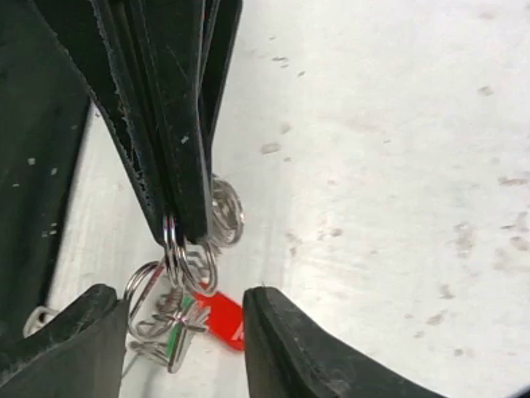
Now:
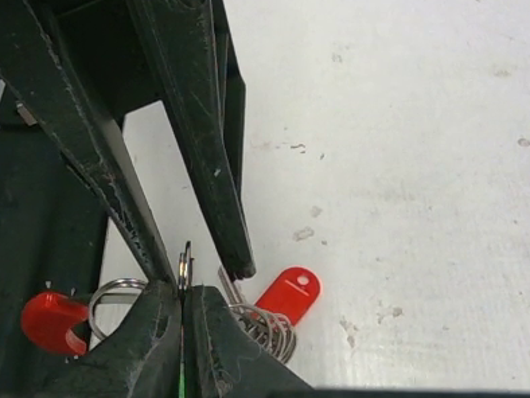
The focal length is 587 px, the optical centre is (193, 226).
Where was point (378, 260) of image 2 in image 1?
[331, 183]
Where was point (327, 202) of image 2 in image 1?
[297, 120]
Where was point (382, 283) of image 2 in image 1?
[330, 204]
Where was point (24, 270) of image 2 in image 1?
[10, 145]
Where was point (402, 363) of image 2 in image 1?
[331, 277]
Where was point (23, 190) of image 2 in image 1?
[12, 62]
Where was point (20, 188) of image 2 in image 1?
[10, 60]
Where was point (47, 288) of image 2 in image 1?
[31, 164]
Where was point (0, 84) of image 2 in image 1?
out of view
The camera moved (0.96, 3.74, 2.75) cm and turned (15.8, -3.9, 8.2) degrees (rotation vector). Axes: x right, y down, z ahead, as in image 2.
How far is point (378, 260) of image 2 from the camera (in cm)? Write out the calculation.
Same point in image 1: (331, 183)
Lens distortion: small
Without the rotation = (331, 183) rotated by (-15.8, 3.9, -8.2) degrees = (380, 324)
Parallax in y = 324 − 260 = 64 px
Pixels from centre = 324 − 226 = 98 px
Depth = (focal length × move down − pixels from centre × move ahead) ÷ parallax = (587 × 3.74 − 98 × 2.75) ÷ 64 = (2195.38 − 269.5) ÷ 64 = 1925.88 ÷ 64 = 30.1 cm
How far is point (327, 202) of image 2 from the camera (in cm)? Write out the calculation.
Same point in image 1: (297, 120)
Lens distortion: small
Without the rotation = (297, 120) rotated by (-15.8, 3.9, -8.2) degrees = (332, 266)
Parallax in y = 266 − 202 = 64 px
Pixels from centre = 266 − 226 = 40 px
Depth = (focal length × move down − pixels from centre × move ahead) ÷ parallax = (587 × 3.74 − 40 × 2.75) ÷ 64 = (2195.38 − 110) ÷ 64 = 2085.38 ÷ 64 = 32.6 cm
